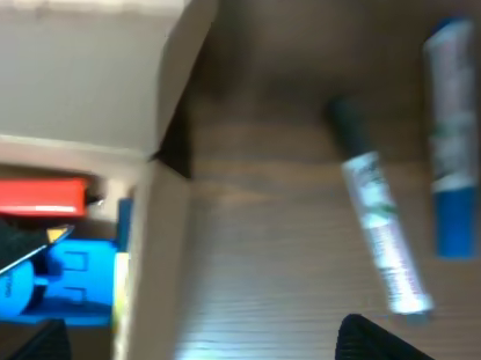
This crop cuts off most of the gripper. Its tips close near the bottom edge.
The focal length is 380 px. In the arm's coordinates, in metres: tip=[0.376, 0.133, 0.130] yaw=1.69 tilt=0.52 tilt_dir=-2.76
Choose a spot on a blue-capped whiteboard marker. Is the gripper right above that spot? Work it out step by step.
Blue-capped whiteboard marker: pixel (449, 51)
Going straight down, the gripper lands at: (232, 278)
Error right in the image ~ 0.124 m
Error up in the image ~ 0.134 m
Image right, in the arm's axes = (cos(yaw), sin(yaw)) = (cos(1.69), sin(1.69)) = (-0.119, 0.993)
Image up, in the arm's axes = (-sin(yaw), cos(yaw)) = (-0.993, -0.119)
Move = error right * image right + error up * image up = 0.124 * (-0.119, 0.993) + 0.134 * (-0.993, -0.119) = (-0.148, 0.107) m
Target = tip + move = (0.376, 0.133) + (-0.148, 0.107) = (0.228, 0.240) m
Distance to move = sqrt((-0.148)**2 + 0.107**2) = 0.183 m
Lined up (within 0.02 m)? 0.183 >= 0.02, so no
